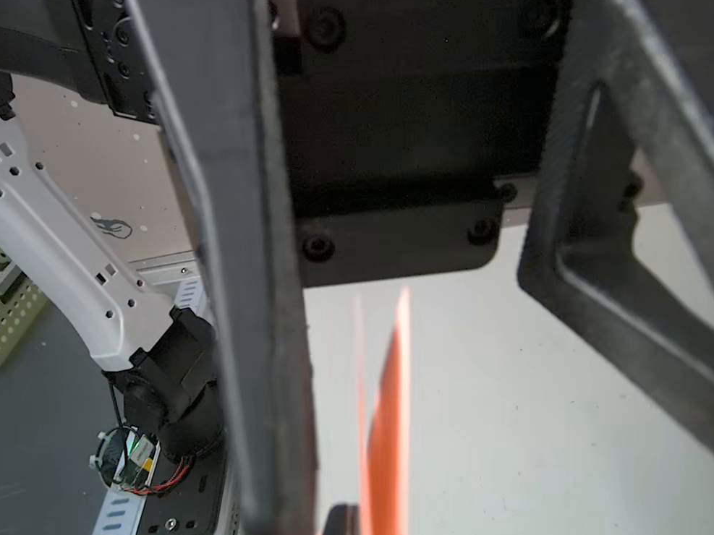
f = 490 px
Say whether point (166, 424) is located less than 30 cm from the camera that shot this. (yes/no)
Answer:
no
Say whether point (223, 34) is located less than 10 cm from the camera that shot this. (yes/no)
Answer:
yes
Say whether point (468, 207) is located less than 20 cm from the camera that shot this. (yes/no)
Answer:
yes
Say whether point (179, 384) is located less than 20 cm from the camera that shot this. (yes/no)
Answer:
no
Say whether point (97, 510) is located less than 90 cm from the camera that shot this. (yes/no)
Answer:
yes
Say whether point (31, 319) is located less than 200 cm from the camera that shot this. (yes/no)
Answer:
yes
